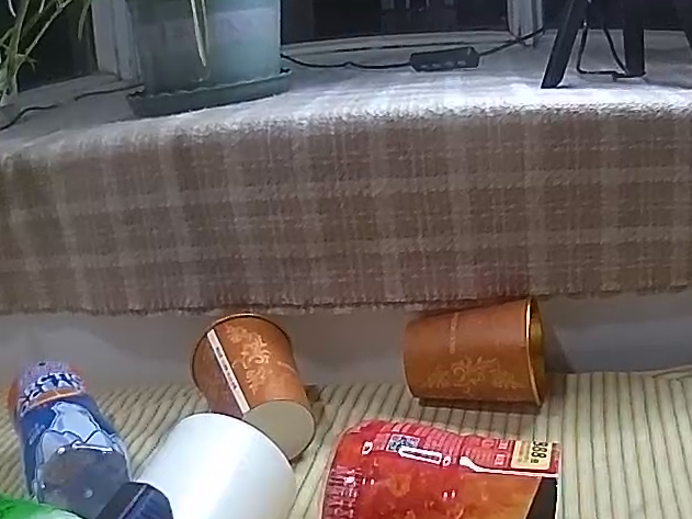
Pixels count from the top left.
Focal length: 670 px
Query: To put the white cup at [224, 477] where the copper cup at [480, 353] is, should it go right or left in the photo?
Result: Right.
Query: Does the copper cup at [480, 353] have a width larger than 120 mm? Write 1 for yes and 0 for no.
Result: 0
